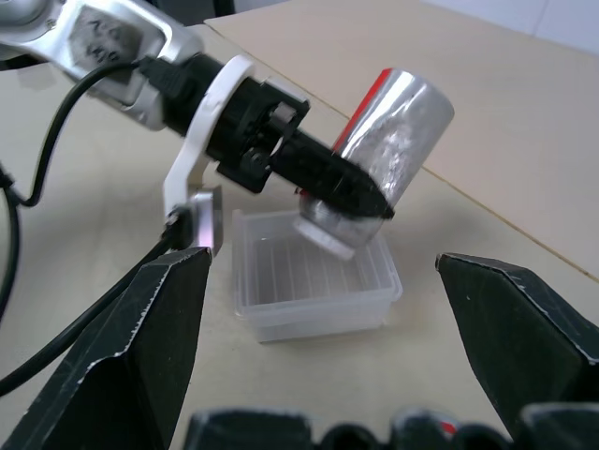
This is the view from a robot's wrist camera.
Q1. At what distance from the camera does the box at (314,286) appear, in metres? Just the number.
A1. 0.272

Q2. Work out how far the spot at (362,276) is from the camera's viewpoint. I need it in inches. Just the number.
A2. 10.9

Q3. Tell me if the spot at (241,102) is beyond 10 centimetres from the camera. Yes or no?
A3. Yes

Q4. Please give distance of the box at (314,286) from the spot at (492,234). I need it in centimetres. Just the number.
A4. 15.7

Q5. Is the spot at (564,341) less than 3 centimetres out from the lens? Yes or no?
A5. No

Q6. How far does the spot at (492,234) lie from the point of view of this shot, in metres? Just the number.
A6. 0.303

